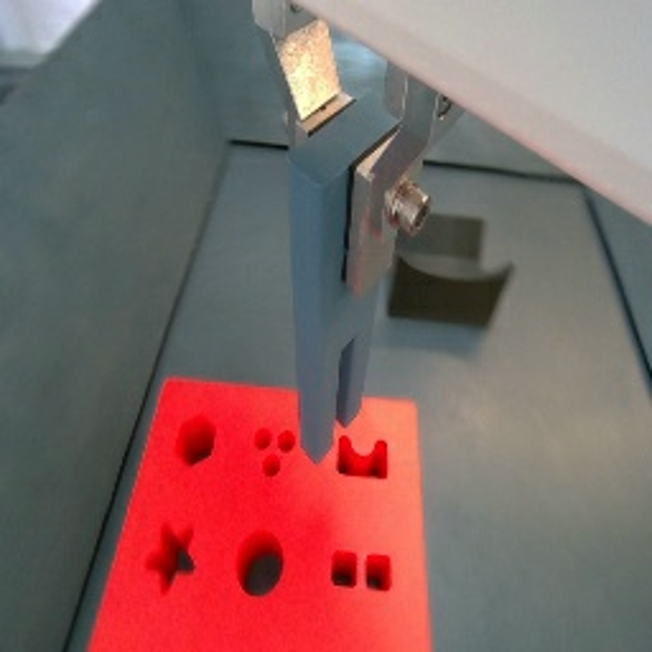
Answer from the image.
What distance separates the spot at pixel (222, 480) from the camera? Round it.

Approximately 32 centimetres.

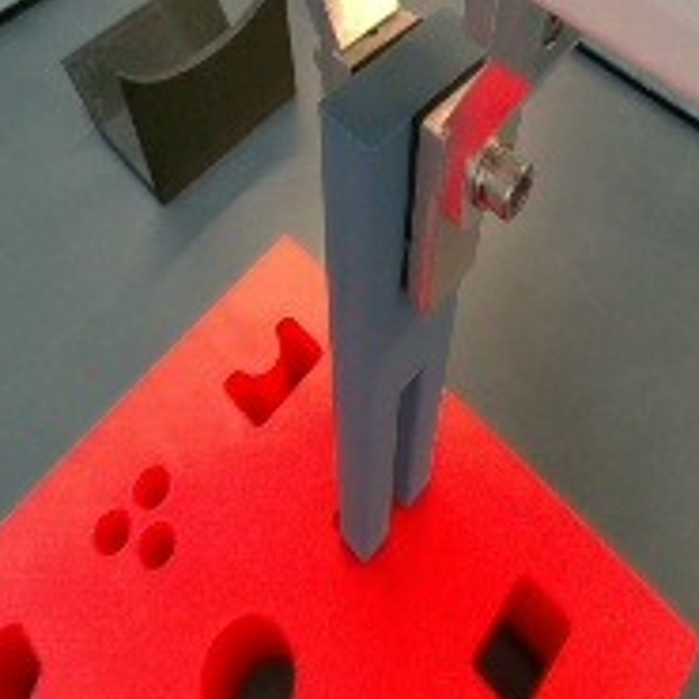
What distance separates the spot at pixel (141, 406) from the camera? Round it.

Approximately 27 centimetres.

